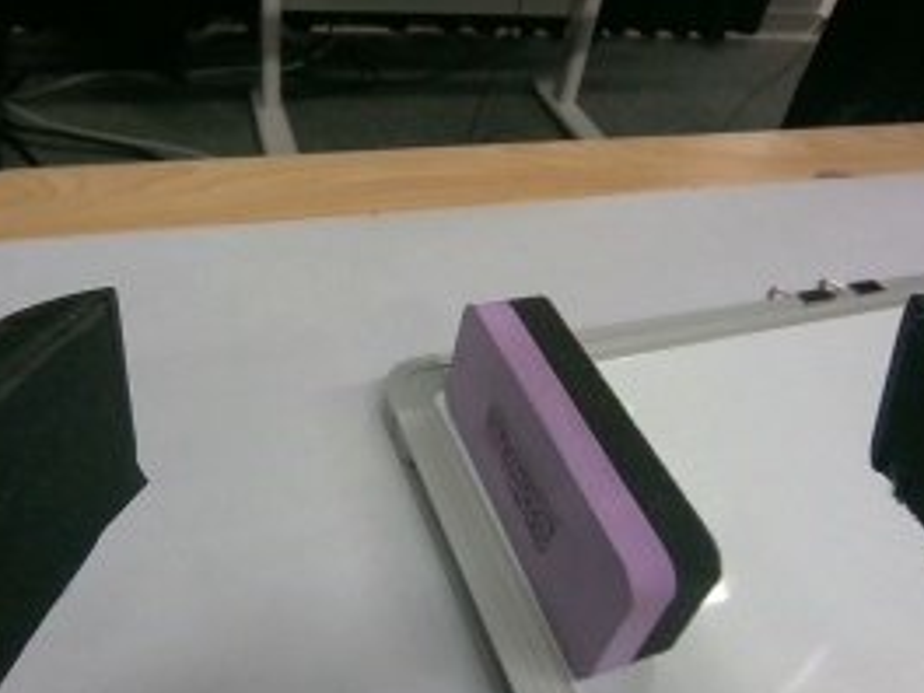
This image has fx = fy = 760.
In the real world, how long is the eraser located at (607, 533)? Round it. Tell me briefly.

Physically, the eraser located at (607, 533) is about 11 centimetres in length.

